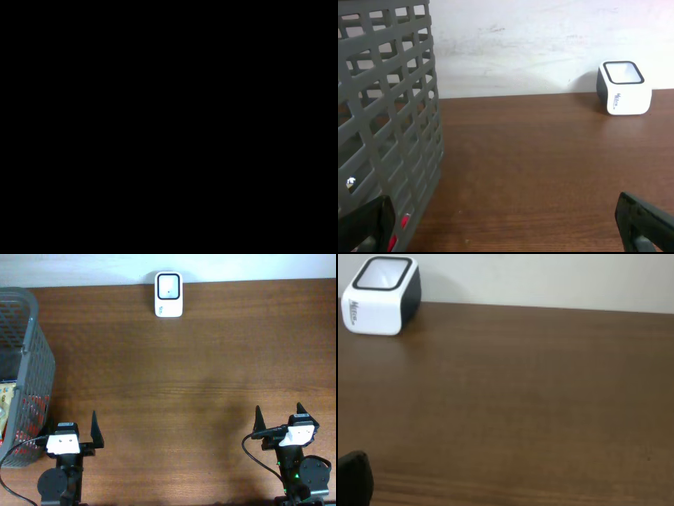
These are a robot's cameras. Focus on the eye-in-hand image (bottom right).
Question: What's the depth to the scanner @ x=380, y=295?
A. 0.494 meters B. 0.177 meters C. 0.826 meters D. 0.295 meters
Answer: A

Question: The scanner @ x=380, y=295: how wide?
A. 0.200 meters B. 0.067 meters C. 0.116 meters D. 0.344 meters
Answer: C

